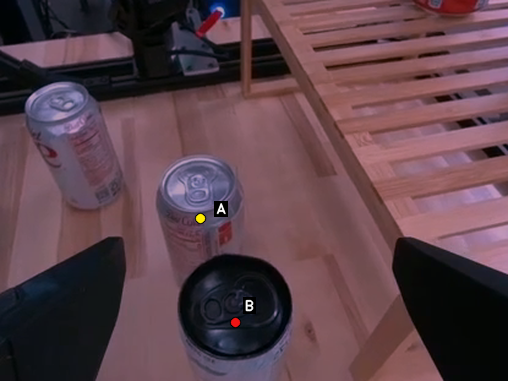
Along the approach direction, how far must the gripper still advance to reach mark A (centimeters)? 15.3 cm
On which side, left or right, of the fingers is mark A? Left
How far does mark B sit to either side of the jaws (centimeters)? Left by 1.0 cm
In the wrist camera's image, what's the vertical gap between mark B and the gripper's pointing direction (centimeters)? Down by 6.6 cm
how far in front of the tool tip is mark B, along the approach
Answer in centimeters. 5.5 cm
